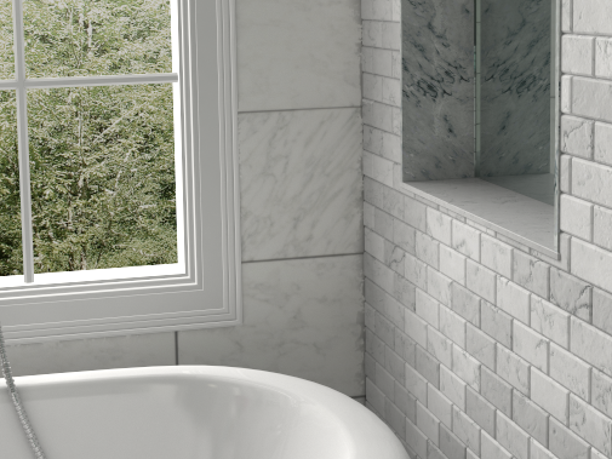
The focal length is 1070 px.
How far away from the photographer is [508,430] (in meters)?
2.15

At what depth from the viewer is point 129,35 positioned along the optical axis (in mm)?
7559

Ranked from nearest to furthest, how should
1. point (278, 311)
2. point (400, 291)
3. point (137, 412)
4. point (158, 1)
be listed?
1. point (137, 412)
2. point (400, 291)
3. point (278, 311)
4. point (158, 1)

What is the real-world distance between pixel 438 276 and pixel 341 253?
18.9 inches

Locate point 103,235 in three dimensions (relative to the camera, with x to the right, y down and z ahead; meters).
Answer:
(-1.48, 0.05, 7.82)

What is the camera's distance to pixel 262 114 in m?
2.71

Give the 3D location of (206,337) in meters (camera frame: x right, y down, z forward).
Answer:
(-0.26, 0.27, 2.79)

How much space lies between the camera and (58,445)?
242cm

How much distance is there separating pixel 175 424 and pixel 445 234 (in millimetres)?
739

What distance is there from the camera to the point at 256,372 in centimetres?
249

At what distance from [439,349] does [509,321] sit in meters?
0.36

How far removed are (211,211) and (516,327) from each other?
0.92 metres

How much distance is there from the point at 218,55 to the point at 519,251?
3.18 ft

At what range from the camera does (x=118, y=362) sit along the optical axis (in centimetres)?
273

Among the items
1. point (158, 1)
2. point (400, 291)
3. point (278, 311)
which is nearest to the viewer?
point (400, 291)

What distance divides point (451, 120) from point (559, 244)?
2.35 feet

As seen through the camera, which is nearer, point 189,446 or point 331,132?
point 189,446

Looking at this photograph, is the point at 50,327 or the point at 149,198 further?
the point at 149,198

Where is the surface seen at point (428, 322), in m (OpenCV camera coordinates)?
(0.27, 0.20, 2.49)

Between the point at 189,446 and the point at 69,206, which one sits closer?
the point at 189,446

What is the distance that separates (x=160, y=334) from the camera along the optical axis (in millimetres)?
2750

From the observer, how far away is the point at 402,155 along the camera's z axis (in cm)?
253

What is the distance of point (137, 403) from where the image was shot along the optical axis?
8.05 ft
